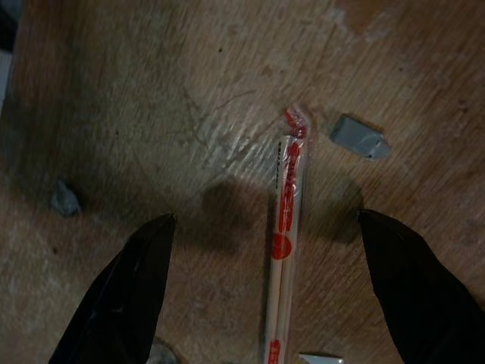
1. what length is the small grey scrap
0.8 in
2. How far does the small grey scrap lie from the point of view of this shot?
4.0 in
